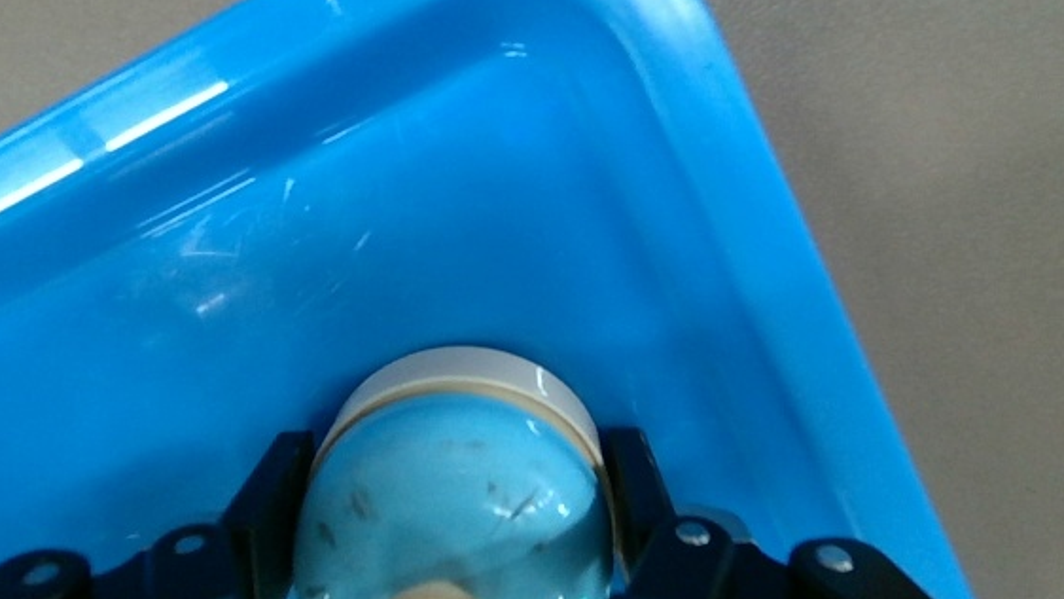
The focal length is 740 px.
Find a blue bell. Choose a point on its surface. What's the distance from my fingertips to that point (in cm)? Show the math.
Where the fingertips would meet: at (459, 459), depth ≈ 16.4 cm
Blue bell: at (455, 512), depth ≈ 11.6 cm
Ahead = object depth - fingertip depth = 11.6 - 16.4 = -4.8 cm
Right of the fingertips ≈ 0.2 cm
Down from the fingertips ≈ -0.9 cm
Straight-line distance = √(ahead² + right² + down²) = √((-4.8)² + 0.2² + (-0.9)²) = 4.9 cm
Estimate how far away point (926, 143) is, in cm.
14.4
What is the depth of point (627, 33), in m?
0.114
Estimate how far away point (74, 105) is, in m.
0.116
